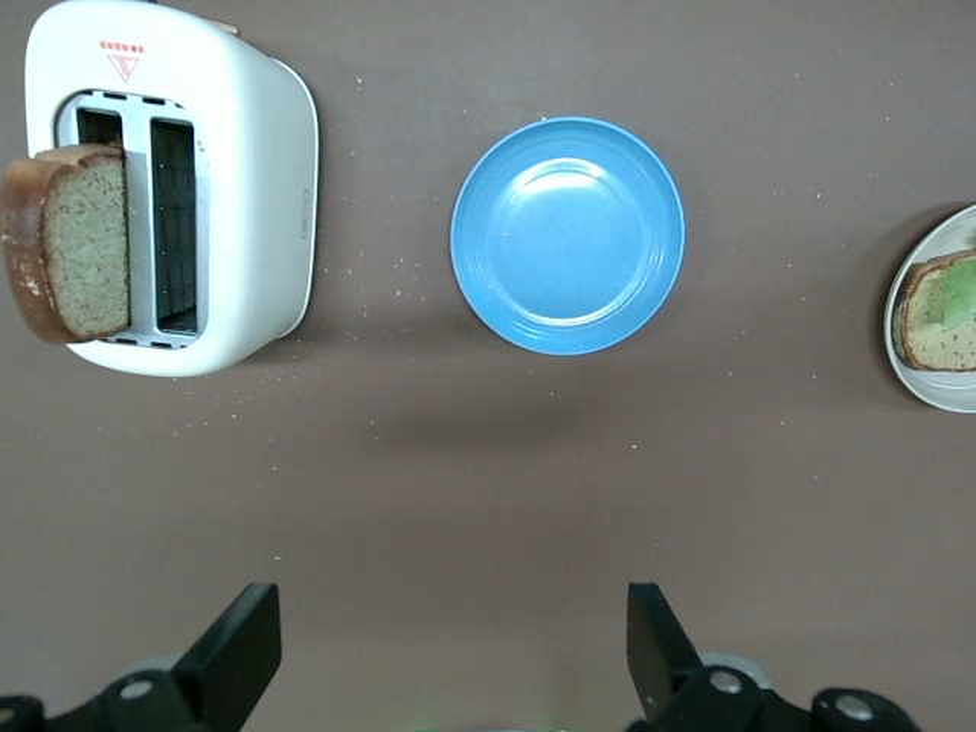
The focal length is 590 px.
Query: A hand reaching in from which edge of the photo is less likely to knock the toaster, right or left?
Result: right
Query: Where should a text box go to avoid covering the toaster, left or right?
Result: right
